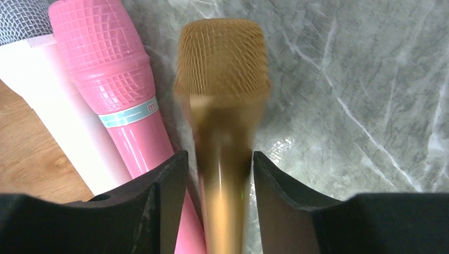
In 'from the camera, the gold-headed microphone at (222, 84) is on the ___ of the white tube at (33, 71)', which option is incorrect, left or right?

Left.

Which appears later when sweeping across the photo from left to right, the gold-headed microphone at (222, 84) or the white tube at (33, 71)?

The gold-headed microphone.

